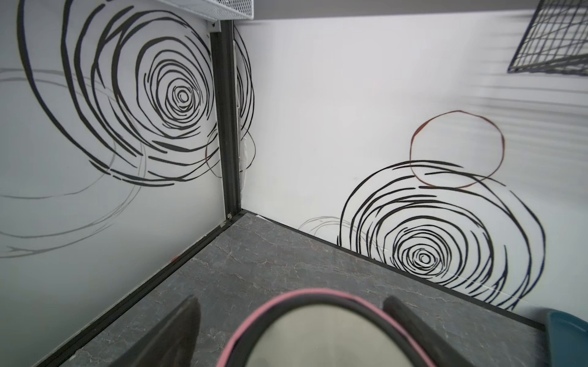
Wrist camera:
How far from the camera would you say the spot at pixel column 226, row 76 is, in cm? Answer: 39.4
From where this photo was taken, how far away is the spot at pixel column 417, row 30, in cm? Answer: 28.7
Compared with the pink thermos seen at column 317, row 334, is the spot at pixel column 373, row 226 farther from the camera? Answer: Yes
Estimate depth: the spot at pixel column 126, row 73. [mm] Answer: 276
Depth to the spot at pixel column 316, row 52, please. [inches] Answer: 14.0
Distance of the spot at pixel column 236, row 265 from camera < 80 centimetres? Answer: Yes
